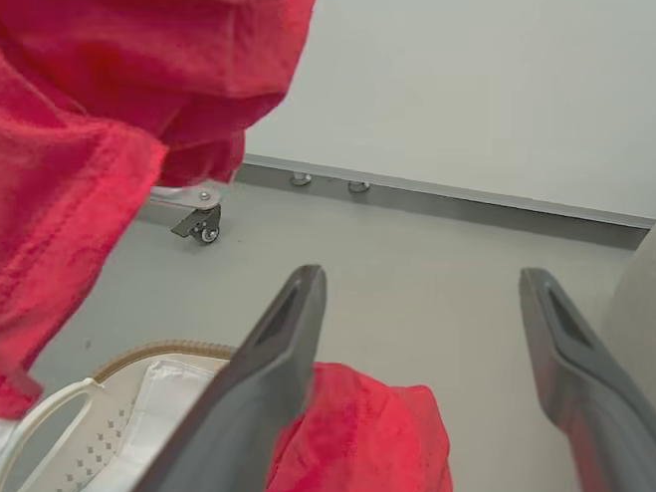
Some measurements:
Point x=467, y=204 is at a depth of 32.7 inches.
Point x=292, y=247 has a depth from the camera of 30.7 inches.
The Euclidean distance from point x=292, y=247 to point x=591, y=209 measures 18.1 inches.
Point x=530, y=243 lies at roughly 29.2 inches from the camera.
Point x=591, y=209 is at a depth of 26.6 inches.
Measured from the camera, point x=139, y=261 is 31.1 inches away.
Point x=338, y=250 sits deeper in the scene than point x=625, y=394, by 27.6 inches.
